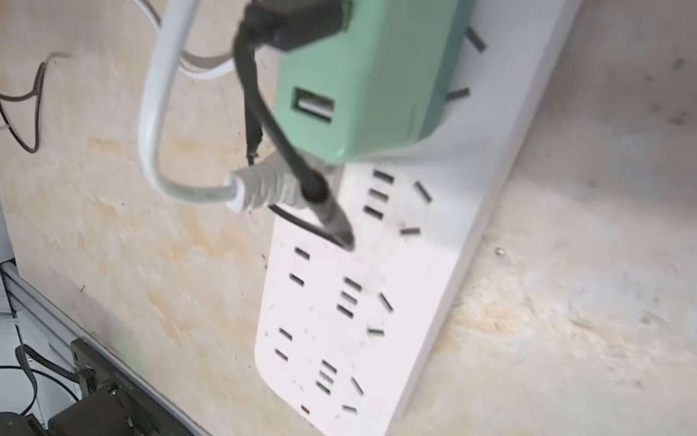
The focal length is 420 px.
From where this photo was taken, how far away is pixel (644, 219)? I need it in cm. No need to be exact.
Roughly 13 cm.
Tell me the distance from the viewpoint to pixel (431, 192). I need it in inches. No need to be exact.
5 in from the camera.
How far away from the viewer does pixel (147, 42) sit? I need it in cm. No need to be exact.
Somewhere near 23 cm.
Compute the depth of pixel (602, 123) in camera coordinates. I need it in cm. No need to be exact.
13 cm.
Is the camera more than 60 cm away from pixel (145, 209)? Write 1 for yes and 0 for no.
0
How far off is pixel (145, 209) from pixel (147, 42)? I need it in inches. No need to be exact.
About 4 in.
